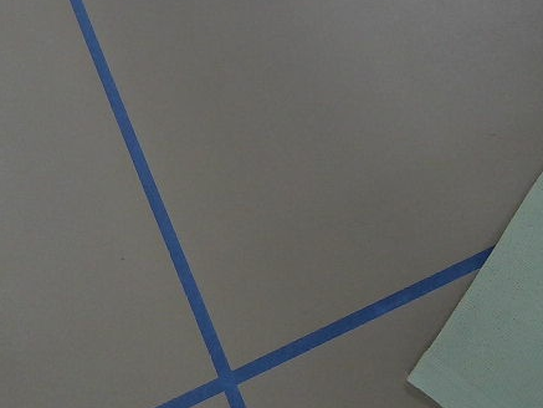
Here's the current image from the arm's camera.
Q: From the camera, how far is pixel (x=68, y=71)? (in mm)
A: 486 millimeters
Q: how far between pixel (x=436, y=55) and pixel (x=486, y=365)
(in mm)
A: 238 millimeters
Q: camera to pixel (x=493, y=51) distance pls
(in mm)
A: 458 millimeters
